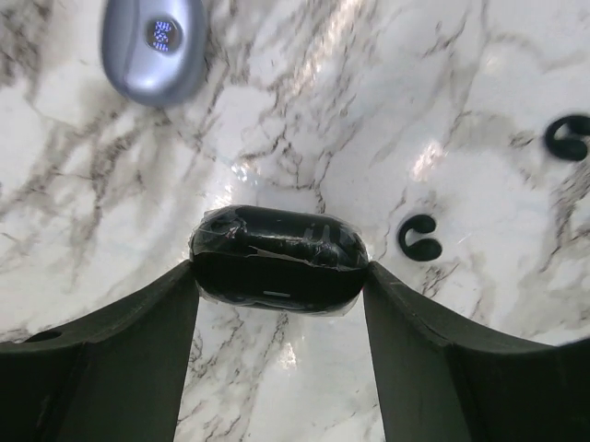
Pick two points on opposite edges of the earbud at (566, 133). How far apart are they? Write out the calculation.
True size ≈ 2.4 cm
Edges: (566, 116), (566, 159)
Size in pixels = 159 - 116 = 43 px
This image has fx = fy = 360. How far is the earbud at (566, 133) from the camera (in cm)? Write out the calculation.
Depth = focal length · true size / size in pixels = 360 · 2.4 / 43 = 20.1 cm
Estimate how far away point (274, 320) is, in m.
0.219
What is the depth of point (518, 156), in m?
0.204
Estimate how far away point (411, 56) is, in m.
0.194
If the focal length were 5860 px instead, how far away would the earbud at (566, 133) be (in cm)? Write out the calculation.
Depth = focal length · true size / size in pixels = 5860 · 2.4 / 43 = 327.1 cm
